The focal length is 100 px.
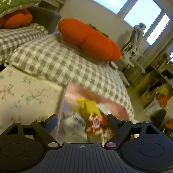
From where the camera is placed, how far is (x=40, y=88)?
0.275 m

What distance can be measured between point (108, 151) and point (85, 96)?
290 mm

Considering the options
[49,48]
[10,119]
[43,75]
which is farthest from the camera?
[49,48]

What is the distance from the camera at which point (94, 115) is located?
0.783ft

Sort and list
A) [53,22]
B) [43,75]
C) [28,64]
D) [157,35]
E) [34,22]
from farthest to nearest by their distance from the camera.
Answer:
[157,35] → [53,22] → [34,22] → [43,75] → [28,64]

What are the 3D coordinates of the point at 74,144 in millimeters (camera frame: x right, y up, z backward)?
(-8, -39, -59)

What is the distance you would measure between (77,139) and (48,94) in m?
0.158

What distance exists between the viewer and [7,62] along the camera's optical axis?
234 millimetres

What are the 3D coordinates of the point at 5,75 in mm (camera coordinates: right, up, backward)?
(-236, 36, -219)

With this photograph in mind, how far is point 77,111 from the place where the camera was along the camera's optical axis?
291 mm

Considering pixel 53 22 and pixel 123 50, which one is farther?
pixel 123 50

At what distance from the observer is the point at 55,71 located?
310 millimetres

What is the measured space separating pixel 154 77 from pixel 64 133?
7.977 feet

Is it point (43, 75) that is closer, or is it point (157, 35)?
point (43, 75)

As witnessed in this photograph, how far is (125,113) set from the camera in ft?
1.188

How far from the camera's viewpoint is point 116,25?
1.729m

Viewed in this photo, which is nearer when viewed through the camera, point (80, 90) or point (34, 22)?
point (80, 90)

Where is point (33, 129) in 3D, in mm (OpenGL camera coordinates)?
(-50, -40, -78)

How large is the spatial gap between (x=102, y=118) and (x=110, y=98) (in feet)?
0.459

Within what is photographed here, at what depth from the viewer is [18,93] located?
21.6 cm

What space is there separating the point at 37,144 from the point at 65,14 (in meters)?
2.177

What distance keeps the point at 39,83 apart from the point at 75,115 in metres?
0.159

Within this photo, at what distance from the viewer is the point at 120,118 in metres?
0.371
